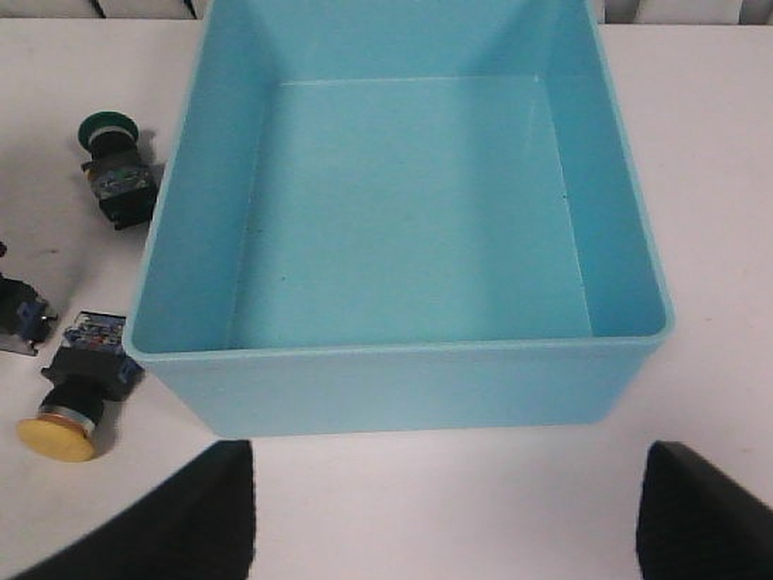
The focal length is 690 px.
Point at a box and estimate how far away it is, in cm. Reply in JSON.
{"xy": [400, 241], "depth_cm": 45.8}
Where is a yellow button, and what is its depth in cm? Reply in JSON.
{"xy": [51, 437], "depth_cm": 36.1}
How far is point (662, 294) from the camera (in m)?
0.310
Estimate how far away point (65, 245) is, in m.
0.462
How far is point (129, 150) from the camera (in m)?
0.468
